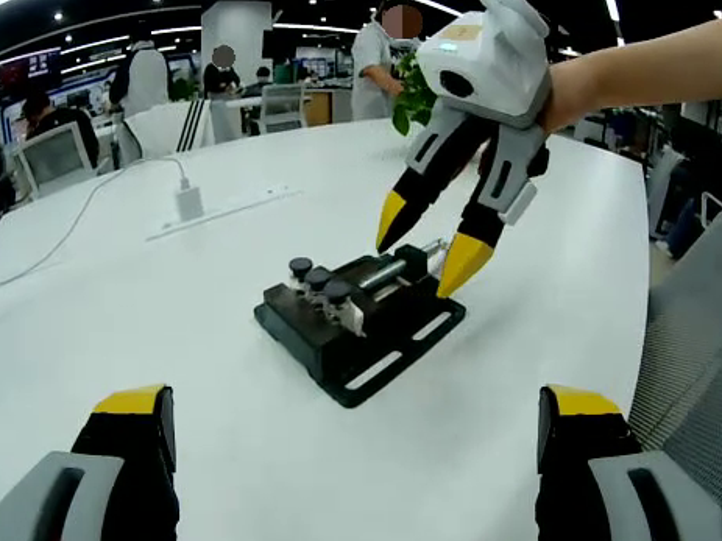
Is the surface at (x=580, y=111) more in the foreground than the surface at (x=186, y=270)? True or false?
true
Is the surface at (x=336, y=311) more in the foreground than the surface at (x=94, y=67)? True or false?
true
Is the surface at (x=95, y=220) more in the foreground than the surface at (x=421, y=513)? True or false?
false
How far away does the surface at (x=426, y=223) sit from the point where this was shot?
Depth: 456mm.
Calculate the distance from the surface at (x=336, y=311) to the surface at (x=186, y=270).
Looks like 218mm.
